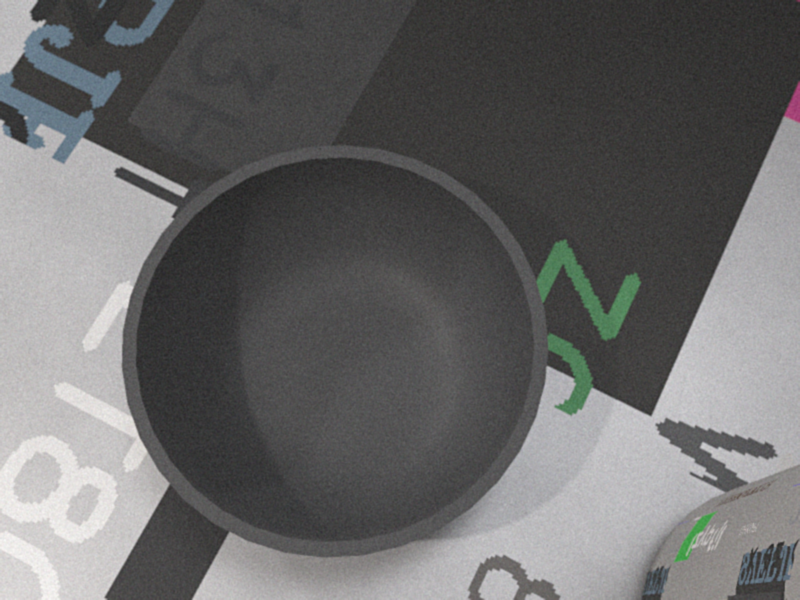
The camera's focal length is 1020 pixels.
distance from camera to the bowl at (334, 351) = 24.3 cm
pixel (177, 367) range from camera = 23.0 cm
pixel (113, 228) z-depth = 25.6 cm
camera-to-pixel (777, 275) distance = 25.5 cm
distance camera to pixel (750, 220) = 25.9 cm
